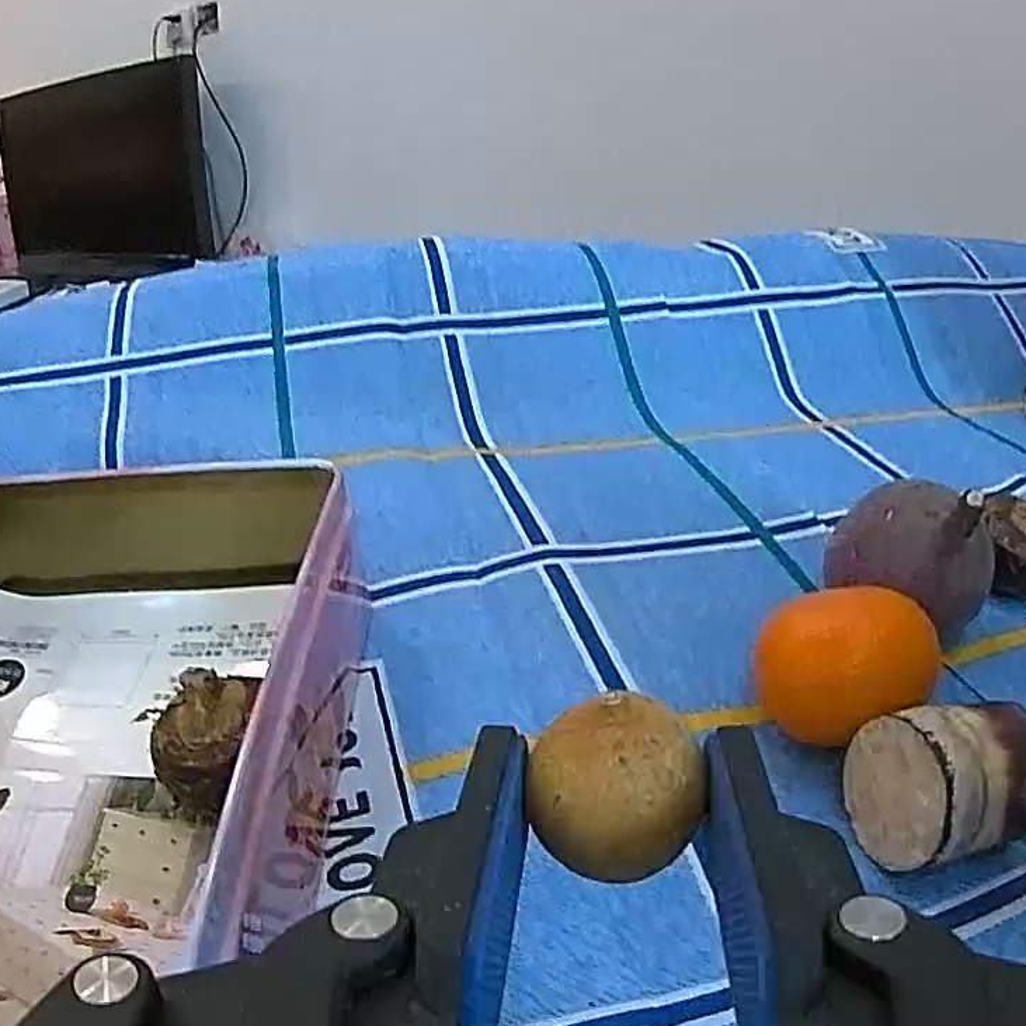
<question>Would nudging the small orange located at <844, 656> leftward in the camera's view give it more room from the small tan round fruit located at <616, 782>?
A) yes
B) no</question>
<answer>B)</answer>
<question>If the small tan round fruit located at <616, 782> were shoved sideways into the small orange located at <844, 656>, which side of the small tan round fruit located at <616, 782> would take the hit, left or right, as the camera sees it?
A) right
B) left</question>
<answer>A)</answer>
